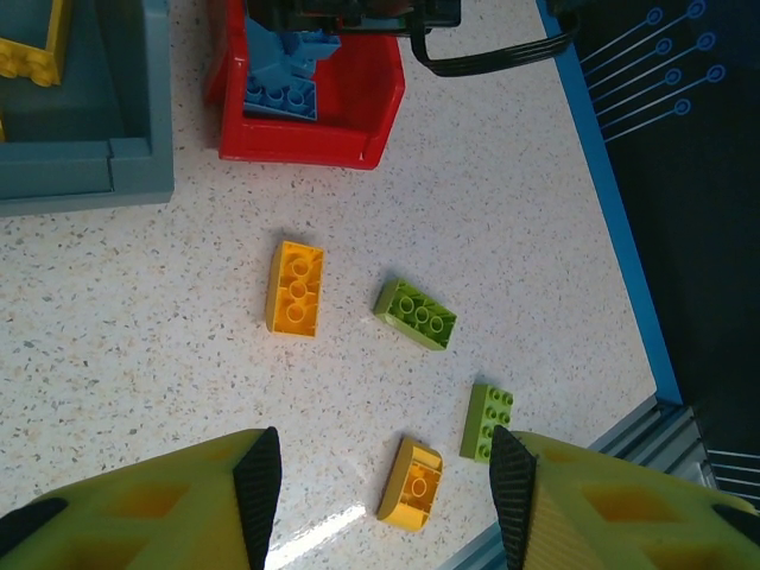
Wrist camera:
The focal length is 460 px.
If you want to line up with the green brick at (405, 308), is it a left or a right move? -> I'm going with right.
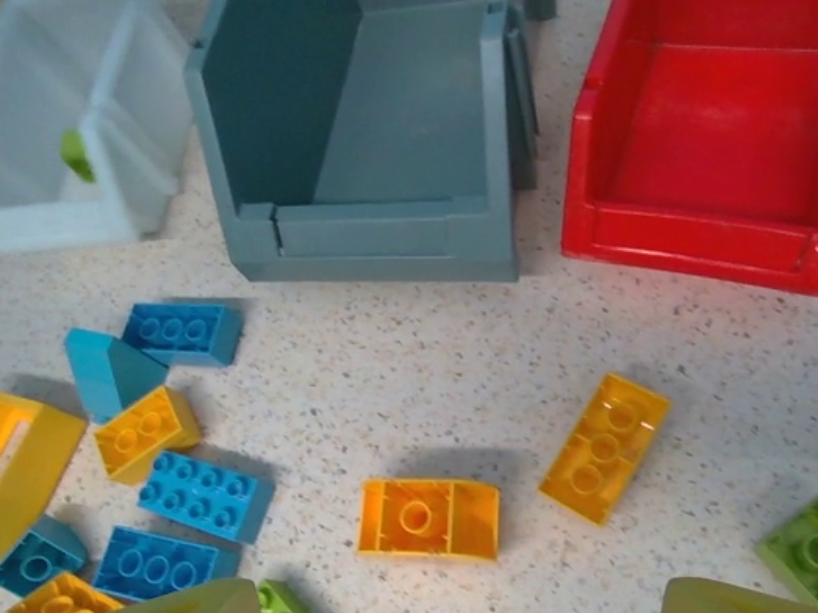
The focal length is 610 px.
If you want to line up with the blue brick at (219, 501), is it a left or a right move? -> I'm going with left.
